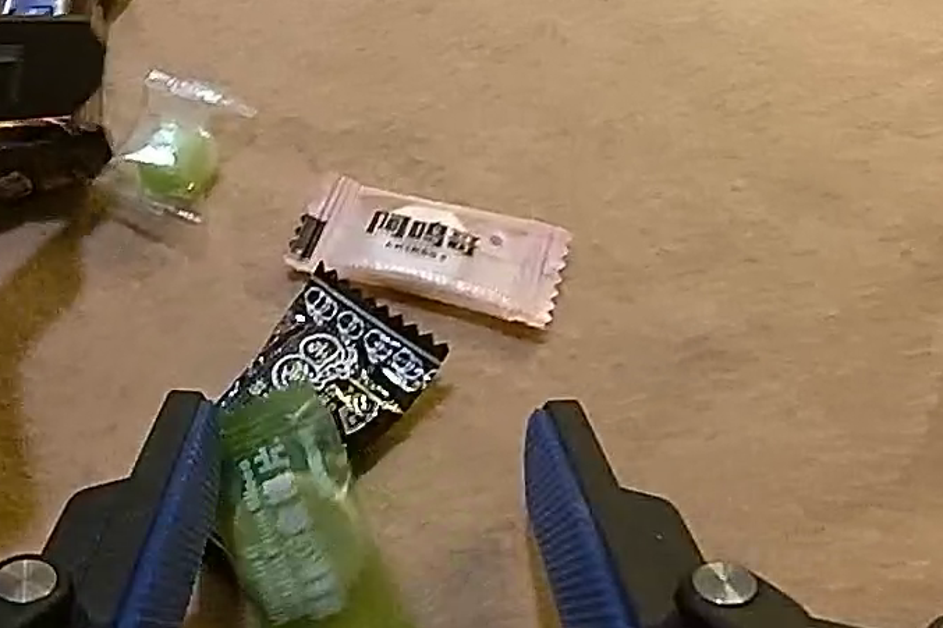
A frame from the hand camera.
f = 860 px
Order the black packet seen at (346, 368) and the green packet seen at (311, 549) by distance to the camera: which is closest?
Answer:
The green packet
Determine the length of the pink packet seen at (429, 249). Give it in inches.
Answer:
Around 1.9 in
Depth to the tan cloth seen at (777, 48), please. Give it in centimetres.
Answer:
Around 18.5 cm
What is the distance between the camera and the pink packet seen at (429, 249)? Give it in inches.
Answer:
Around 6.1 in
